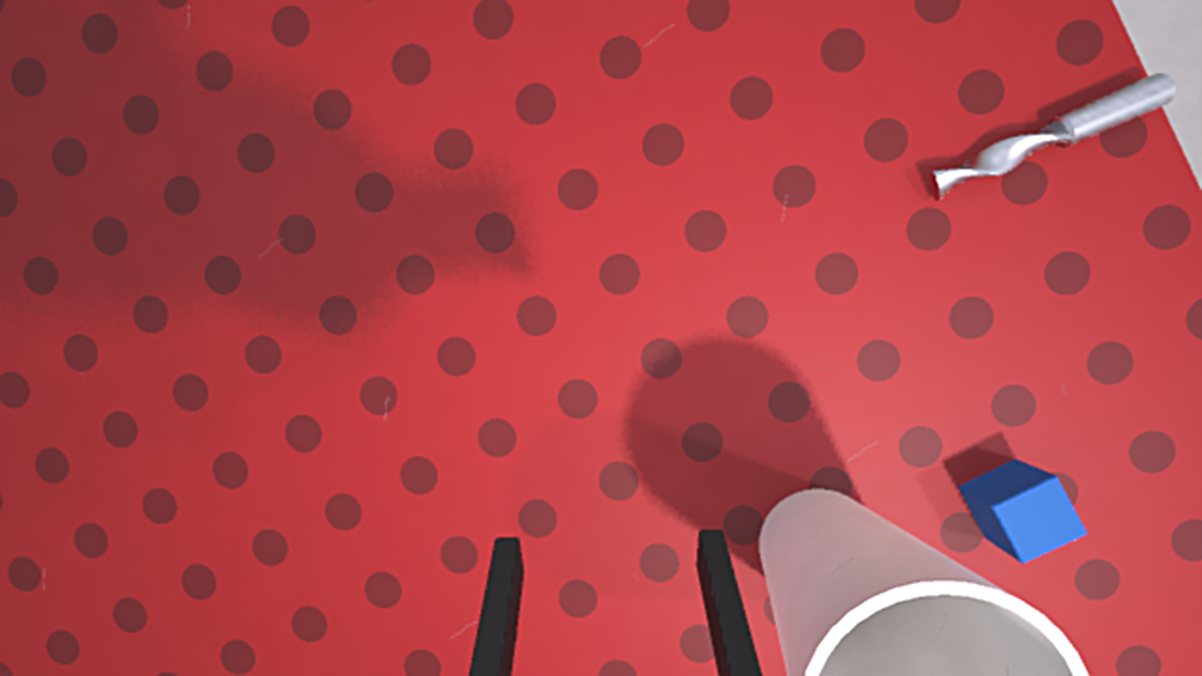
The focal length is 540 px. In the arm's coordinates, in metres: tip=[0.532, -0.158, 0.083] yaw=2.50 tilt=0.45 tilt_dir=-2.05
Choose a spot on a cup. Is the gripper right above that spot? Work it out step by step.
Cup: pixel (874, 569)
Spot straight below the gripper: (626, 425)
Gap right in the picture: about 0.070 m
Gap up in the picture: about -0.022 m
Picture right, in the arm's axes = (cos(yaw), sin(yaw)) = (cos(2.50), sin(2.50)) = (-0.801, 0.598)
Picture up, in the arm's axes = (-sin(yaw), cos(yaw)) = (-0.598, -0.801)
Move = gap right * picture right + gap up * picture up = 0.070 * (-0.801, 0.598) + (-0.022) * (-0.598, -0.801) = (-0.043, 0.059) m
Target = tip + move = (0.532, -0.158) + (-0.043, 0.059) = (0.489, -0.099) m
Length of the move = sqrt((-0.043)^2 + 0.059^2) = 0.073 m
Lined up (within 0.02 m)? 0.073 >= 0.02, so no
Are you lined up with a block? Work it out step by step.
Block: pixel (1022, 509)
Spot straight below the gripper: (626, 425)
Gap right in the picture: about 0.151 m
Gap up in the picture: about -0.031 m
Picture right, in the arm's axes = (cos(yaw), sin(yaw)) = (cos(2.50), sin(2.50)) = (-0.801, 0.598)
Picture up, in the arm's axes = (-sin(yaw), cos(yaw)) = (-0.598, -0.801)
Move = gap right * picture right + gap up * picture up = 0.151 * (-0.801, 0.598) + (-0.031) * (-0.598, -0.801) = (-0.102, 0.115) m
Target = tip + move = (0.532, -0.158) + (-0.102, 0.115) = (0.430, -0.043) m
Length of the move = sqrt((-0.102)^2 + 0.115^2) = 0.154 m
Lined up (within 0.02 m)? 0.154 >= 0.02, so no
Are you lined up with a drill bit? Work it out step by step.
Drill bit: pixel (1062, 132)
Spot straight below the gripper: (626, 425)
Gap right in the picture: about 0.172 m
Gap up in the picture: about 0.114 m
Picture right, in the arm's axes = (cos(yaw), sin(yaw)) = (cos(2.50), sin(2.50)) = (-0.801, 0.598)
Picture up, in the arm's axes = (-sin(yaw), cos(yaw)) = (-0.598, -0.801)
Move = gap right * picture right + gap up * picture up = 0.172 * (-0.801, 0.598) + 0.114 * (-0.598, -0.801) = (-0.206, 0.012) m
Target = tip + move = (0.532, -0.158) + (-0.206, 0.012) = (0.326, -0.146) m
Length of the move = sqrt((-0.206)^2 + 0.012^2) = 0.206 m
Lined up (within 0.02 m)? 0.206 >= 0.02, so no
